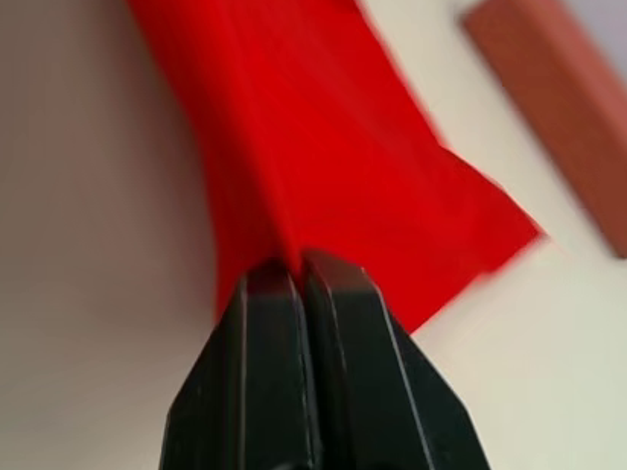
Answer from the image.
which one closer to camera, the spot at pixel (273, 230) or the spot at pixel (502, 262)?
The spot at pixel (273, 230), I think.

Give me the direct distance from the spot at pixel (502, 262) to the spot at pixel (273, 230). (in cm)
About 27 centimeters, straight-line.

I'm trying to figure out how much farther back the spot at pixel (364, 15) is than the spot at pixel (305, 306). Any idea, in cm?
The gap is 30 centimeters.

Along the viewing direction, how far away is the spot at pixel (302, 308), in cm?
It's about 8 centimeters away.

